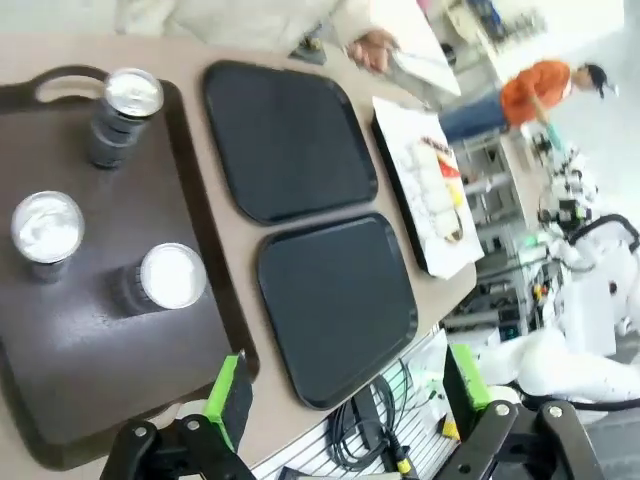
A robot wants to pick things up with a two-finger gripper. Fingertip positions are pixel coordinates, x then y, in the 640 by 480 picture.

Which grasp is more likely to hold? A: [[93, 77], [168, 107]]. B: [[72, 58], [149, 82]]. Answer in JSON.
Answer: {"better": "A", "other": "slips"}

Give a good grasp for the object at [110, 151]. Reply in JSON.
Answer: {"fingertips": [[90, 92], [158, 127]]}

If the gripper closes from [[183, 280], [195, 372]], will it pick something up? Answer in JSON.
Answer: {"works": false, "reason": "finger_hits_object"}

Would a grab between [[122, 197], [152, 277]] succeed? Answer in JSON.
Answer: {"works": false, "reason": "finger_hits_object"}

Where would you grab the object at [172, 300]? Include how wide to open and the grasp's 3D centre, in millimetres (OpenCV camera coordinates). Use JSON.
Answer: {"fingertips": [[147, 240], [178, 320]], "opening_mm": 73, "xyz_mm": [-133, 30, 284]}

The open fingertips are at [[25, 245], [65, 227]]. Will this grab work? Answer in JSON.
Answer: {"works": false, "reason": "too_narrow"}

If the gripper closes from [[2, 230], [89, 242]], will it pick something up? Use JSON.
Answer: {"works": true}

